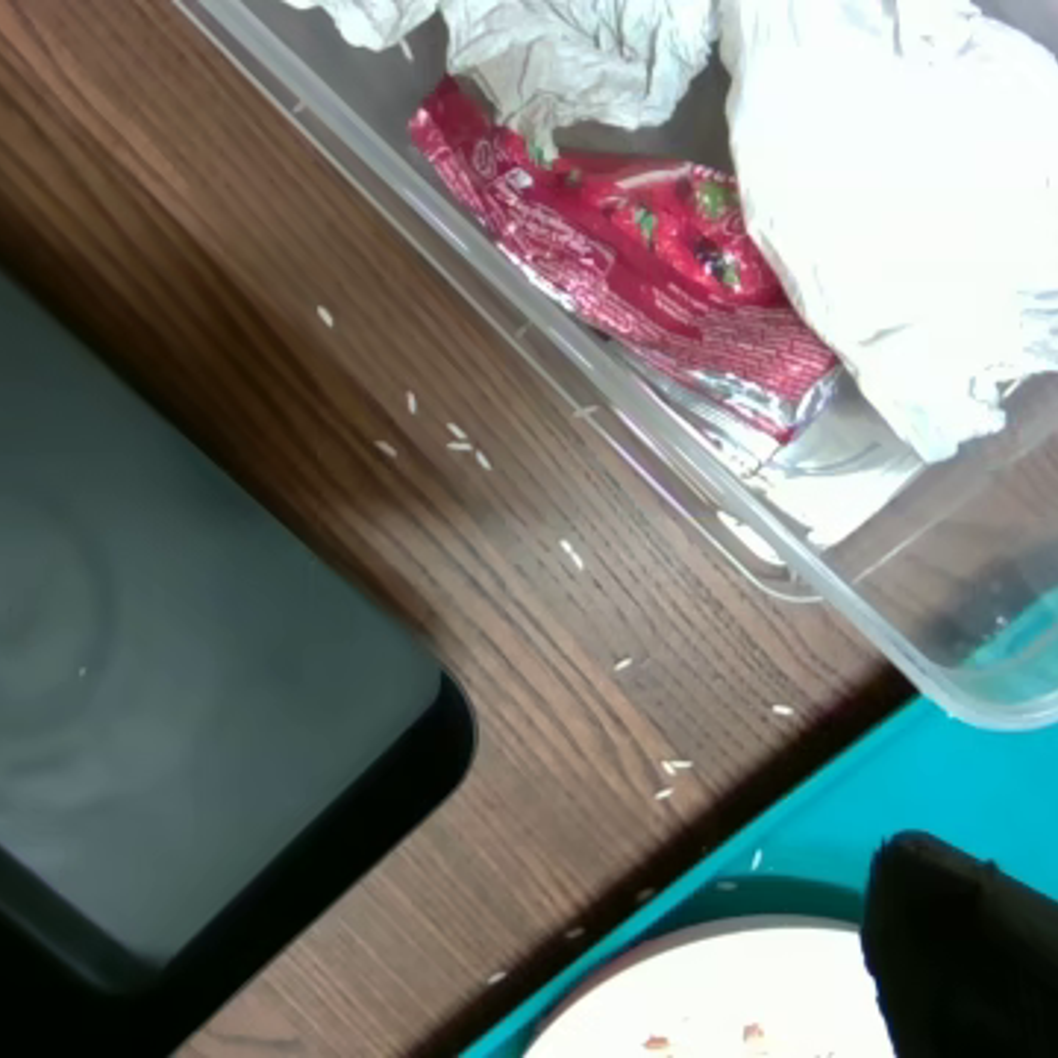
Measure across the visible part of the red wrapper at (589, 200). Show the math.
Actual size ≈ 12.1 cm
Edge pixels: (435, 88), (832, 377)
Size in the image = √((832 - 435)² + (377 - 88)²) = 491 px
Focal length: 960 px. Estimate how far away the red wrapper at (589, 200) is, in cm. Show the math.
Distance from the camera = focal length × actual size / size in the image = 960 × 12.1 / 491 = 23.7 cm
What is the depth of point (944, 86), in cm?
22.8
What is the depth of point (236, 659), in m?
0.294
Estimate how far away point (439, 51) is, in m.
0.249
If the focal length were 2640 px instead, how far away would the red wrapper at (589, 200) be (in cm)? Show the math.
Distance from the camera = focal length × actual size / size in the image = 2640 × 12.1 / 491 = 65.1 cm
